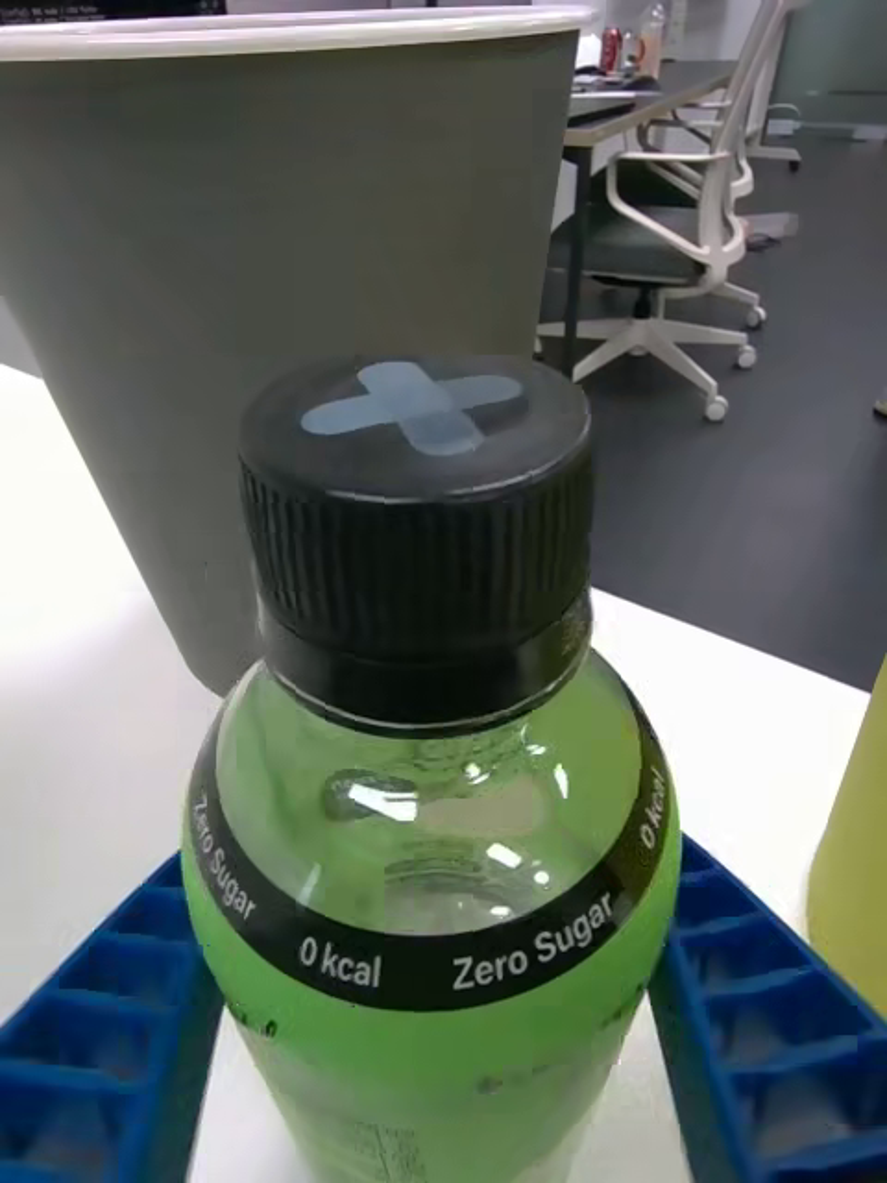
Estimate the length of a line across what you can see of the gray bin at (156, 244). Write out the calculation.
True size ≈ 15.5 cm
Edge pixels: (34, 350), (529, 350)
Size in the image = 529 - 34 = 495 px
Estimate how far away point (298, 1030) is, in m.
0.085
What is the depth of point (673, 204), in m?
1.879
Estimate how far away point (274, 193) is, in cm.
16.5
